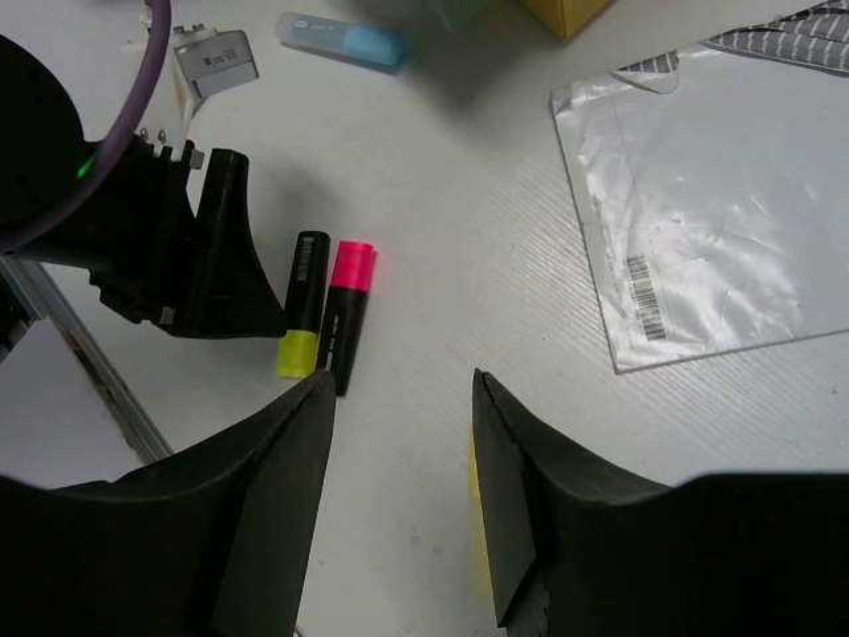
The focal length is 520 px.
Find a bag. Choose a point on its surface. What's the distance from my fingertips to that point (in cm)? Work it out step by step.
Where the fingertips would meet: at (402, 384), depth ≈ 14.9 cm
Bag: at (703, 226), depth ≈ 29.4 cm
Forward = object depth − fingertip depth = 29.4 − 14.9 = 14.5 cm
Right of the fingertips ≈ 16.5 cm
Down from the fingertips ≈ -7.4 cm
Straight-line distance = √(forward² + right² + down²) = √(14.5² + 16.5² + (-7.4)²) = 23.2 cm
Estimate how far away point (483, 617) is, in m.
0.304
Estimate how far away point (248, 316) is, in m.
0.313
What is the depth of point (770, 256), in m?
0.281
